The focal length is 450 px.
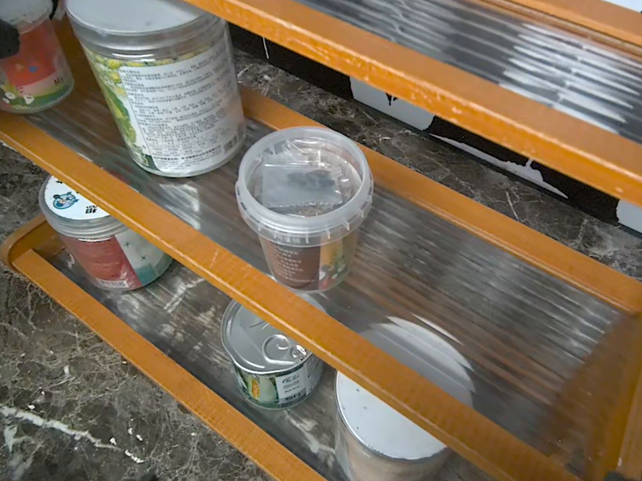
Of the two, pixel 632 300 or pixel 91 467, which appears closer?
pixel 632 300

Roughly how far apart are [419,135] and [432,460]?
0.420 m

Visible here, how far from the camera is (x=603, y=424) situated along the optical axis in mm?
217

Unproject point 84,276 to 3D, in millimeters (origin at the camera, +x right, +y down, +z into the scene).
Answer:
(-223, 32, 464)

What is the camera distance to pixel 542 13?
0.188 meters

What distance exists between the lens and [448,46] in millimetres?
174

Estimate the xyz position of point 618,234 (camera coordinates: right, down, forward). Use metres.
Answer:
(0.343, -0.006, 0.481)

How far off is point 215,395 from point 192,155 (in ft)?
0.582

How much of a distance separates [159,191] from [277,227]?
136 millimetres

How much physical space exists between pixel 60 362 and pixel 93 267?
83mm

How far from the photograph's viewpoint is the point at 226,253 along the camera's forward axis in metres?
0.281

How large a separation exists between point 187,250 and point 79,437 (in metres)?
0.200

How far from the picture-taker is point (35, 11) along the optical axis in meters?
0.306

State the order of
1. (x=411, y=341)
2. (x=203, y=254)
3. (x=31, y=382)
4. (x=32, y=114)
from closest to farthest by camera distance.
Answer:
(x=411, y=341), (x=203, y=254), (x=32, y=114), (x=31, y=382)

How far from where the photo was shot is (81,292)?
43.0cm

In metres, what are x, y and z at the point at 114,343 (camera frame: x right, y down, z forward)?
(-0.168, 0.080, 0.399)

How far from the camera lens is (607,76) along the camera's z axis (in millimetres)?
162

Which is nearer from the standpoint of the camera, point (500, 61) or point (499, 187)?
point (500, 61)

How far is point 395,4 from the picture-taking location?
19.5 cm

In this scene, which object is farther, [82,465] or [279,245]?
[82,465]

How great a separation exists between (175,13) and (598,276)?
11.22 inches

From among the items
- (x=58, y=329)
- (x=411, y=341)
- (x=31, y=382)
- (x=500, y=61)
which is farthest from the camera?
(x=58, y=329)

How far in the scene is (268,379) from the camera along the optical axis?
1.066 ft
